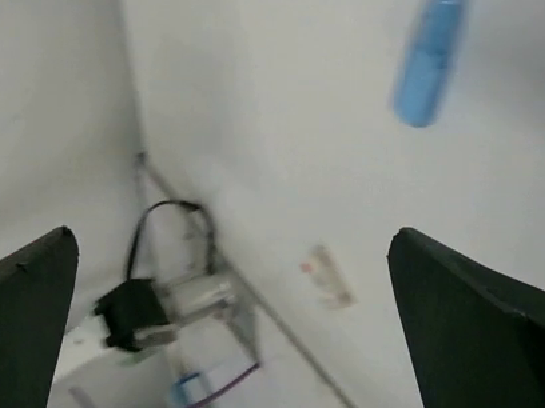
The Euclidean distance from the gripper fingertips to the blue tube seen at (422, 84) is 19.0 cm.
